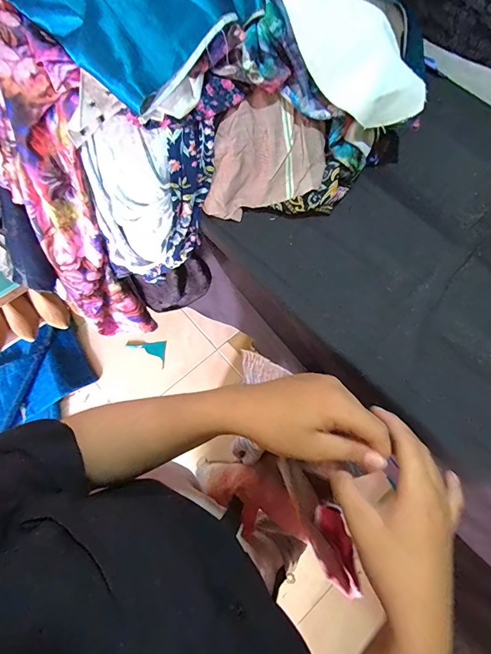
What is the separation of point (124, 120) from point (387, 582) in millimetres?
501

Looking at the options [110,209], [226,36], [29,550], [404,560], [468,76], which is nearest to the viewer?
[29,550]

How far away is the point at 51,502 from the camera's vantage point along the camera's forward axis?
0.765 feet

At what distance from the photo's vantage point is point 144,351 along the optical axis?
136.6 cm

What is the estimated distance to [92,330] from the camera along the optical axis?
1.303m

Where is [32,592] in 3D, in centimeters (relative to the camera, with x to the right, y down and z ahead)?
(-11.0, 13.8, 18.9)

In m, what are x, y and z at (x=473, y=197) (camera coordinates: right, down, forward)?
(0.336, -0.192, 0.536)

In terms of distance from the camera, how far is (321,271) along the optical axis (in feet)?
1.545

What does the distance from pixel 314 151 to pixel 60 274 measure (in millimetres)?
410

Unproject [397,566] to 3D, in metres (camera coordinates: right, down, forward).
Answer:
(0.102, 0.160, 0.243)

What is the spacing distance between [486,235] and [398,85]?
241 millimetres

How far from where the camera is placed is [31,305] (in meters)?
1.104

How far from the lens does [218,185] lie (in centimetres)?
47.1

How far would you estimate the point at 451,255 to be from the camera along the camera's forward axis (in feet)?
1.607

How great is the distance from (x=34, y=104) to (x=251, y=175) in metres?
0.254

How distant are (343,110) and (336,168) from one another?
6.7cm

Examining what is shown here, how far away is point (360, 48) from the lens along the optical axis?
43.2 centimetres

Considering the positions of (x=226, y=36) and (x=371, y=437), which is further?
(x=226, y=36)

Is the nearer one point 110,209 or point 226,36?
point 226,36

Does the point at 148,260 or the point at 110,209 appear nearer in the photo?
the point at 110,209

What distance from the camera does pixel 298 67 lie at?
42.3 centimetres

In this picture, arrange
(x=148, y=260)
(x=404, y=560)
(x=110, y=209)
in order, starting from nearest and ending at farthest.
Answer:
(x=404, y=560), (x=110, y=209), (x=148, y=260)

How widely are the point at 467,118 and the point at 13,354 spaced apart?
53.30 inches
